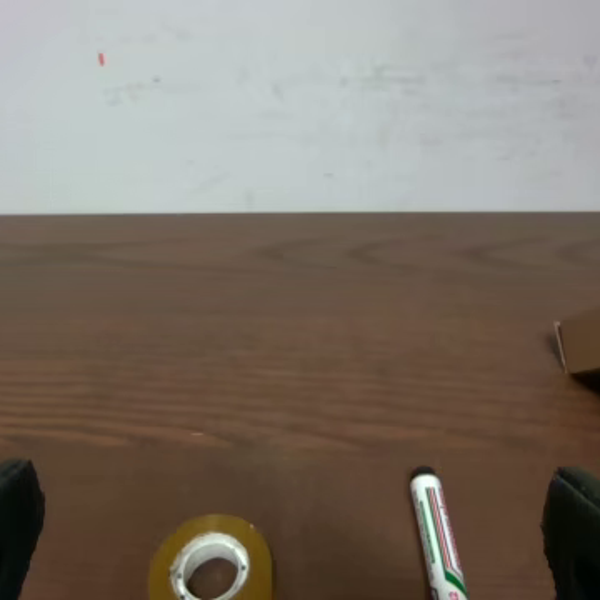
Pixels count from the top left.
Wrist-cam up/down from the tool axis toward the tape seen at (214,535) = Down
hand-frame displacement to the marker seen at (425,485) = Right 0.070 metres / down 0.134 metres / forward 0.135 metres
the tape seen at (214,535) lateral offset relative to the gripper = Left 0.034 metres
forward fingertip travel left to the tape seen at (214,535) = 0.107 metres
